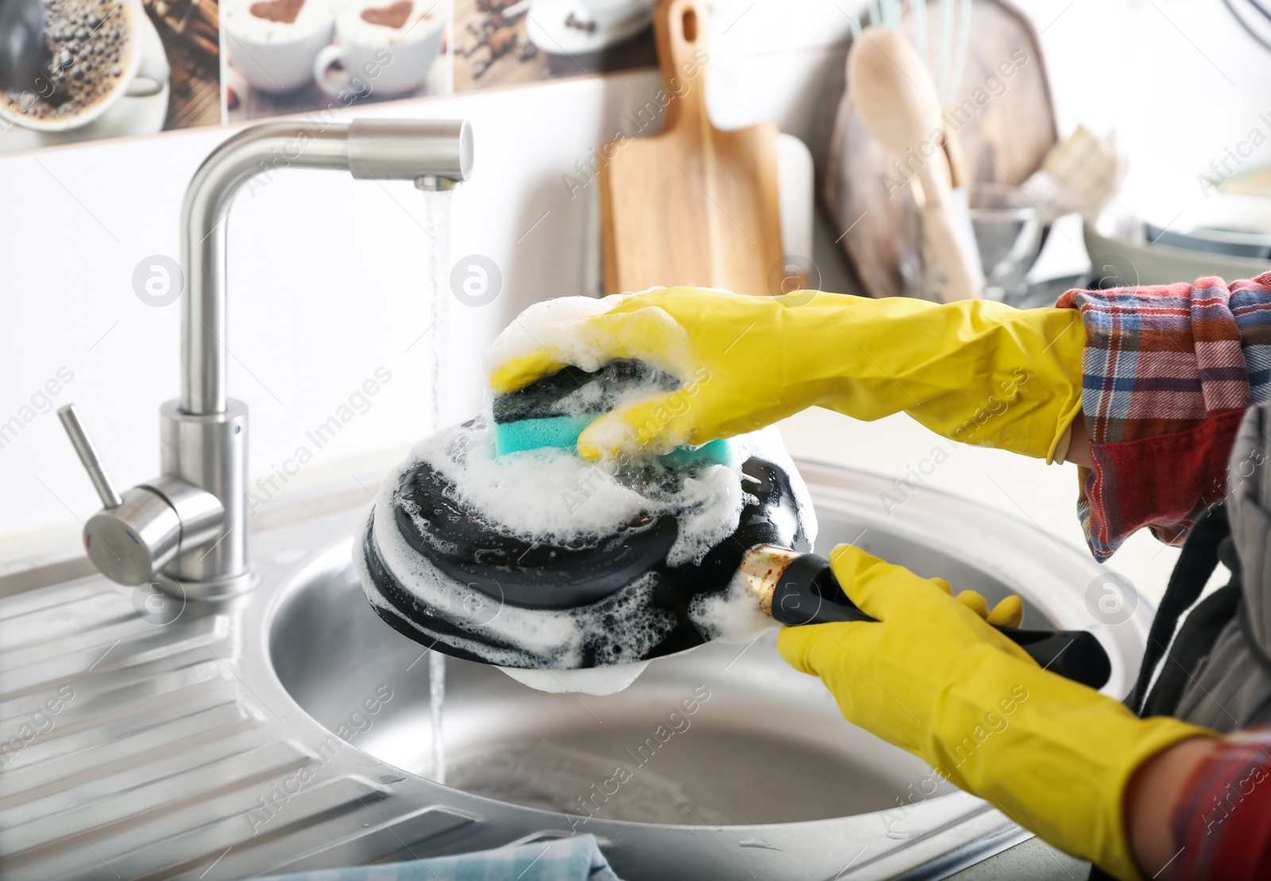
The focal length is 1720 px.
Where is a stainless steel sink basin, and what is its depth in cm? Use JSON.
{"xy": [590, 739], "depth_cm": 93.2}
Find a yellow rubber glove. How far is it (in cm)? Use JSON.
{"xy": [807, 364], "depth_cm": 69.8}
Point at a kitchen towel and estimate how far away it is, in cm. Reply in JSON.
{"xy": [487, 866], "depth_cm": 63.9}
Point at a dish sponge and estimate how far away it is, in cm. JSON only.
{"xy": [580, 410], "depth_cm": 70.1}
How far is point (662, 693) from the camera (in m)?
0.965
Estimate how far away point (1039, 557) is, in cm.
92.1
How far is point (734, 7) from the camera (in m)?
1.123
